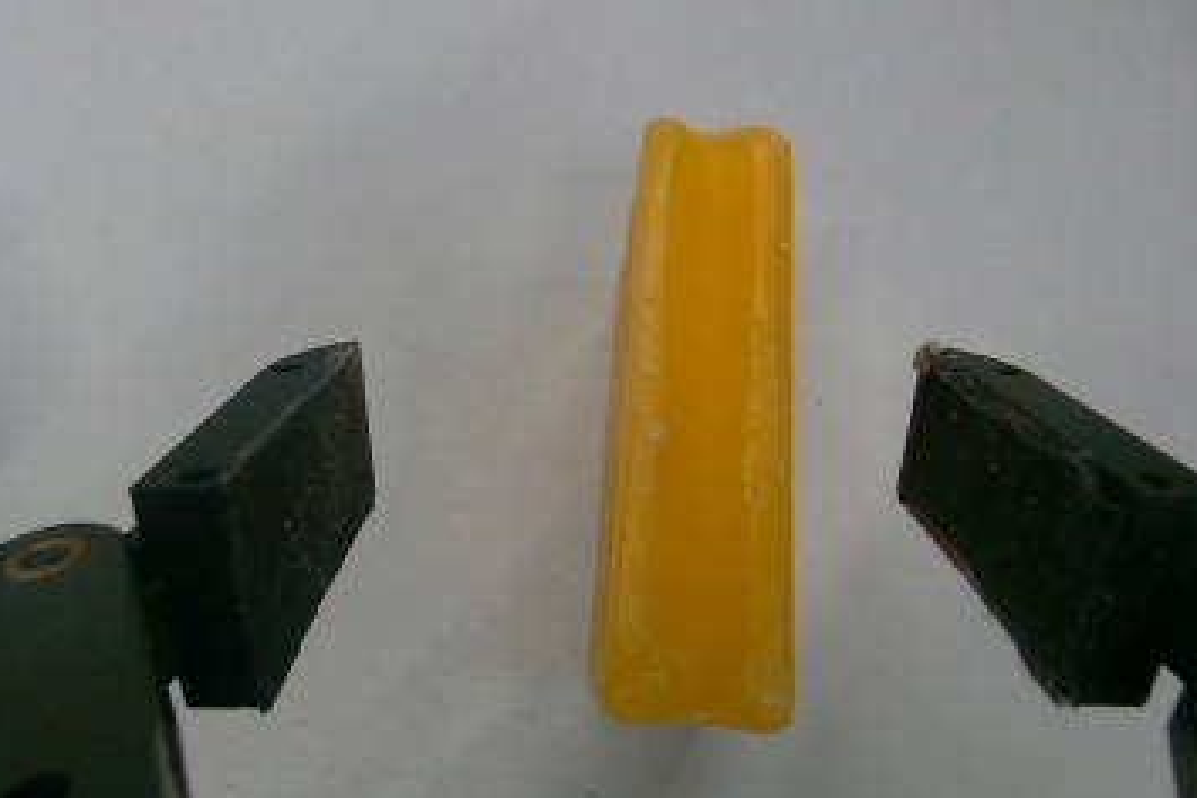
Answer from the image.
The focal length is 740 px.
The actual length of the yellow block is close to 10.3 centimetres.
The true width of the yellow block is 3.0 centimetres.
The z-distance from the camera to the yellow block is 11.2 centimetres.
